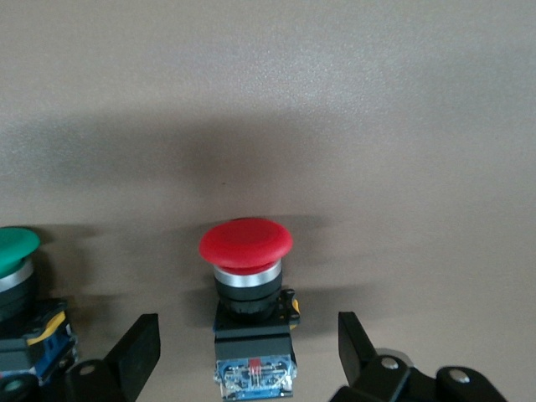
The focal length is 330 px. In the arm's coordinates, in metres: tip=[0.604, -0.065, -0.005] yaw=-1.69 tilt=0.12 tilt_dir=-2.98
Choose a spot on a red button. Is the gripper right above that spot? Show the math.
Red button: pixel (244, 289)
Spot straight below the gripper: (248, 320)
Error right in the image ≈ 0.000 m
Error up in the image ≈ 0.029 m
Image right, in the arm's axes = (cos(yaw), sin(yaw)) = (cos(-1.69), sin(-1.69)) = (-0.119, -0.993)
Image up, in the arm's axes = (-sin(yaw), cos(yaw)) = (0.993, -0.119)
Move = error right × image right + error up × image up = 0.000 × (-0.119, -0.993) + 0.029 × (0.993, -0.119) = (0.029, -0.003) m
Target = tip + move = (0.604, -0.065) + (0.029, -0.003) = (0.633, -0.068) m
Distance to move = √(0.029² + (-0.003)²) = 0.029 m
Lined up (within 0.02 m)? 0.029 ≥ 0.02, so no
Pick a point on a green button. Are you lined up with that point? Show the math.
Green button: pixel (18, 286)
Spot straight below the gripper: (248, 320)
Error right in the image ≈ -0.095 m
Error up in the image ≈ 0.032 m
Image right, in the arm's axes = (cos(yaw), sin(yaw)) = (cos(-1.69), sin(-1.69)) = (-0.119, -0.993)
Image up, in the arm's axes = (-sin(yaw), cos(yaw)) = (0.993, -0.119)
Move = error right × image right + error up × image up = -0.095 × (-0.119, -0.993) + 0.032 × (0.993, -0.119) = (0.043, 0.091) m
Target = tip + move = (0.604, -0.065) + (0.043, 0.091) = (0.647, 0.026) m
Distance to move = √(0.043² + 0.091²) = 0.101 m
Lined up (within 0.02 m)? 0.101 ≥ 0.02, so no
